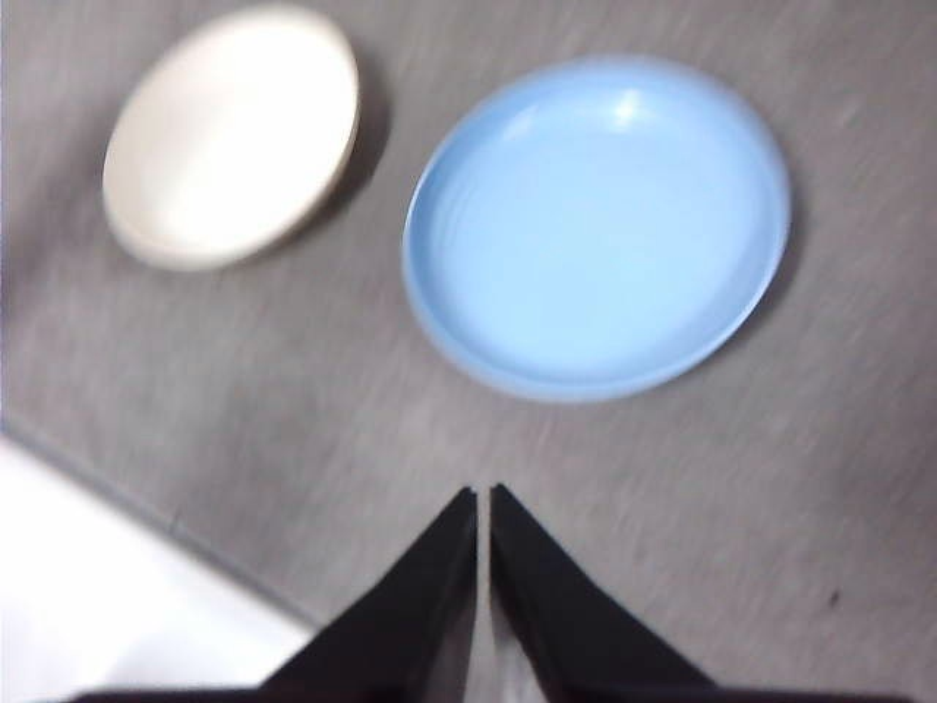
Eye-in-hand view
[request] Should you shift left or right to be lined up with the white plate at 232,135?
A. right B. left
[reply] B.
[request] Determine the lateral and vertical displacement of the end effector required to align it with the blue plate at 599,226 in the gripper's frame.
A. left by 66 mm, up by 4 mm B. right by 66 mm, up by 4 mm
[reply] B.
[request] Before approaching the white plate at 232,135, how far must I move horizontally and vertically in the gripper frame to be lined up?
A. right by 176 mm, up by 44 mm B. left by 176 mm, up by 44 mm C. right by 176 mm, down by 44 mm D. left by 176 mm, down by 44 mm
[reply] B.
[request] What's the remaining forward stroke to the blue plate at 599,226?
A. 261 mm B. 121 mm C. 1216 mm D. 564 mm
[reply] A.
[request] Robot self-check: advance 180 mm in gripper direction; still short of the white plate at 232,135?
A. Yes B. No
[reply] A.
